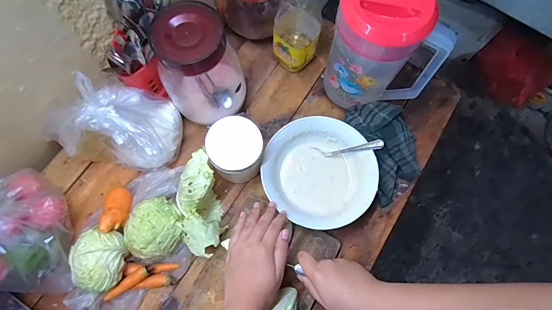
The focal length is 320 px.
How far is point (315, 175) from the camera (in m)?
0.523
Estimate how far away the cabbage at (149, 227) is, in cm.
51.1
